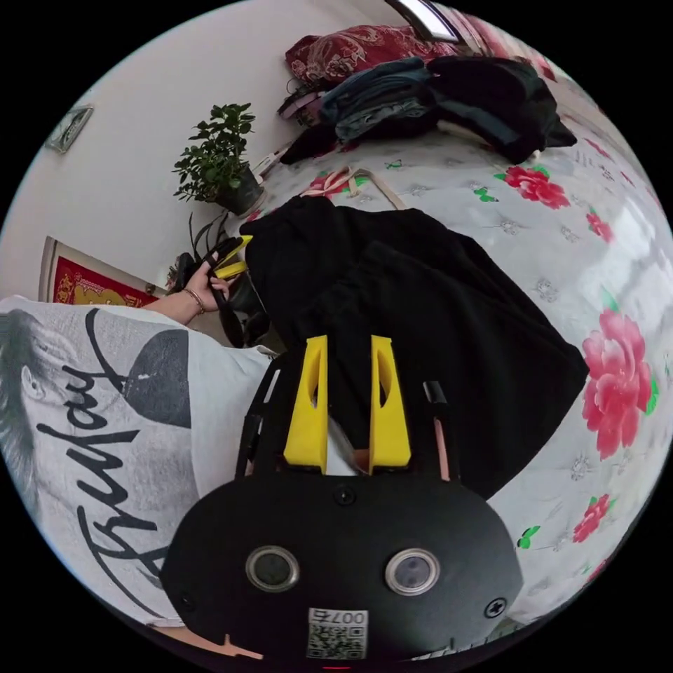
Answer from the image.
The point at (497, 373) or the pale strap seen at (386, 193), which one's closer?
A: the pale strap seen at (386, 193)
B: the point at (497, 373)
B
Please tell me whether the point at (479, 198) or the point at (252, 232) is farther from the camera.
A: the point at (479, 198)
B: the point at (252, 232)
B
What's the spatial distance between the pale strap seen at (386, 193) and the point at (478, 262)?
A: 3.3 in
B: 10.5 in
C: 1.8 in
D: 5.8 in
B
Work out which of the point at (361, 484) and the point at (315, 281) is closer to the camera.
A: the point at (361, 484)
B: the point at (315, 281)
A
